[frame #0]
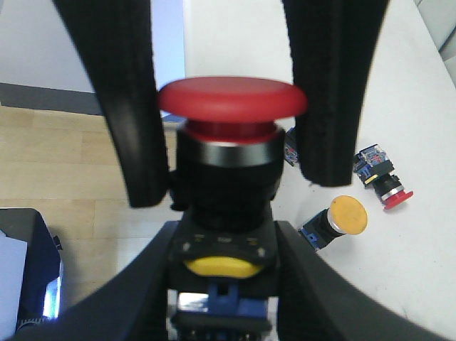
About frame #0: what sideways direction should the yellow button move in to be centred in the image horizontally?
left

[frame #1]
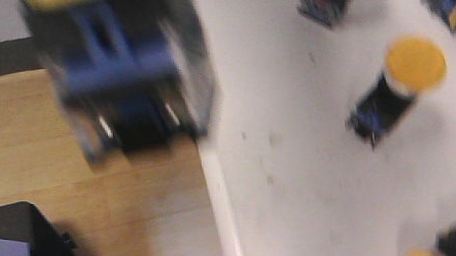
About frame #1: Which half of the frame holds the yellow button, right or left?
right

